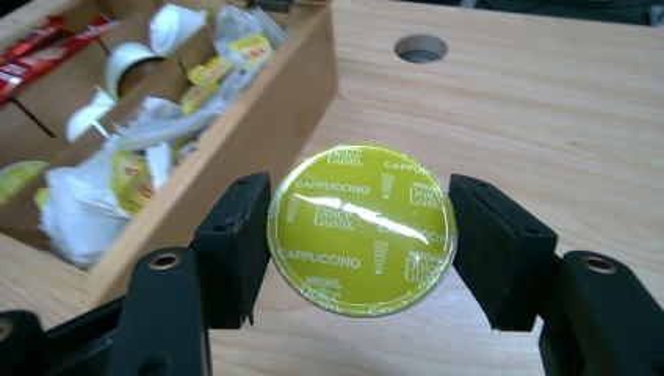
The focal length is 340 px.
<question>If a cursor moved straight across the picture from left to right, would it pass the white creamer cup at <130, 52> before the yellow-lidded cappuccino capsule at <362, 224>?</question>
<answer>yes</answer>
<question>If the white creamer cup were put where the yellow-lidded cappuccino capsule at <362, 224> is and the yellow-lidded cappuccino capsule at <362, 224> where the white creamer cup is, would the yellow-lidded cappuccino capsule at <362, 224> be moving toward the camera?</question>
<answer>no</answer>
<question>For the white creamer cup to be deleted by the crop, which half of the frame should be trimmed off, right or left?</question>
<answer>left</answer>
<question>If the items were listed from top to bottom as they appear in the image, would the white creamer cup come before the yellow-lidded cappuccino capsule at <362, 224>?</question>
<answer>yes</answer>
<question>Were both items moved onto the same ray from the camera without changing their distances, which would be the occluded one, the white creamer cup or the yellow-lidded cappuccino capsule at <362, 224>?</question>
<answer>the white creamer cup</answer>
